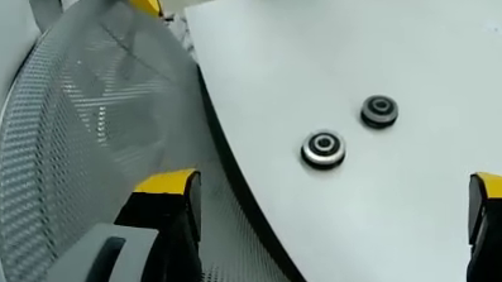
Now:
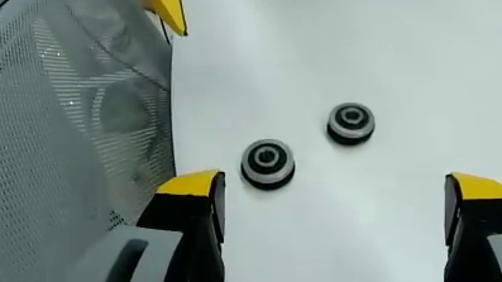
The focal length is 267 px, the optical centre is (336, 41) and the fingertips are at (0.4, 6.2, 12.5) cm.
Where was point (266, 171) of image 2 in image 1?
[324, 154]
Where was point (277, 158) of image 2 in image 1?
[333, 144]
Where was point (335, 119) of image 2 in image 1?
[368, 108]
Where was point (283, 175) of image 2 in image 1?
[338, 157]
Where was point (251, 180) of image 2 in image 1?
[311, 162]
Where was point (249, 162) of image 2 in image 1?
[310, 148]
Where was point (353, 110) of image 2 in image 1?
[381, 100]
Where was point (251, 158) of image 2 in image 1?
[311, 145]
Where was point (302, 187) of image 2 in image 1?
[352, 165]
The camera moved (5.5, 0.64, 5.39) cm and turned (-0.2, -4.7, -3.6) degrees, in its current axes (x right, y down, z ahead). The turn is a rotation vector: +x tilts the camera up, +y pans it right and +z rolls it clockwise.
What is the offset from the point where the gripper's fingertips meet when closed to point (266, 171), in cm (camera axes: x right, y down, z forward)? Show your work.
Same point in image 1: (324, 154)
Lens distortion: too large to triangulate
Depth by eye ≈ 17.9 cm
Right of the camera ≈ -5.3 cm
Down from the camera ≈ 9.7 cm
From the fingertips = (right, down, depth) - fingertips = (-5.3, 9.7, 17.9) - (0.4, 6.2, 12.5) = (-5.7, 3.5, 5.4) cm
Between the fingers? no
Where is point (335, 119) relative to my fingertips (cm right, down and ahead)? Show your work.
Same point in image 1: (368, 108)
Lens distortion: small
With the camera's turn undone = (368, 108) rotated by (0.2, 4.7, 3.6) degrees = (386, 110)
Shift in x = 386 - 335 = 51 px
Pixels from centre = 386 - 336 = 50 px
Depth = (focal length * move right - pixels from centre * move ahead) / shift = (267 * 5.5 - 50 * 5.39) / 51 = (1468.5 - 269.5) / 51 = 1199 / 51 = 23.5 cm
Right of the camera ≈ -0.1 cm
Down from the camera ≈ 7.1 cm
From the fingertips = (right, down, depth) - fingertips = (-0.1, 7.1, 23.5) - (0.4, 6.2, 12.5) = (-0.5, 0.9, 11.0) cm
Between the fingers? no
